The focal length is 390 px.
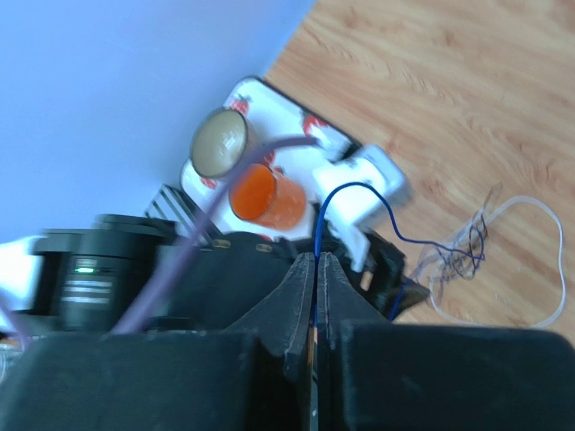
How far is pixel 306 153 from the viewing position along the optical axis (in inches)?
25.17

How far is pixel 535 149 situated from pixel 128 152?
0.67m

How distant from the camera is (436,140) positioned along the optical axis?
1.691ft

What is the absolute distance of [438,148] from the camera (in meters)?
0.51

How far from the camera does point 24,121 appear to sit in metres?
0.62

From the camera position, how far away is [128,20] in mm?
616

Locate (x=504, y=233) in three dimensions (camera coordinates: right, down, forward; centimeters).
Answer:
(25.9, 2.2, 44.1)

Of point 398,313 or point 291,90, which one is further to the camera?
point 291,90

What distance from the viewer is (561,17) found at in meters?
0.46

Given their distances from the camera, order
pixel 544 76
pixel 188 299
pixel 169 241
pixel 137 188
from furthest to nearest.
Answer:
1. pixel 137 188
2. pixel 544 76
3. pixel 169 241
4. pixel 188 299

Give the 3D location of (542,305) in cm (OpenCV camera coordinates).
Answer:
(28.0, 9.9, 40.1)

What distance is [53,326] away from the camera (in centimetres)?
23.8

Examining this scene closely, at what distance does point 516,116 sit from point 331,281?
47.3 centimetres

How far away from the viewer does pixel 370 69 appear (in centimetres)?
60.8

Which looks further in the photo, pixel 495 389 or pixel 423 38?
pixel 423 38

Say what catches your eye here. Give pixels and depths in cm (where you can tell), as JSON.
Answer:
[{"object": "bowl", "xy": [220, 142], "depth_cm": 71.9}, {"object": "orange cup", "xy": [266, 196]}]

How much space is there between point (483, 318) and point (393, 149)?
258 millimetres

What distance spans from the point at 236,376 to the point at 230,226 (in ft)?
2.18
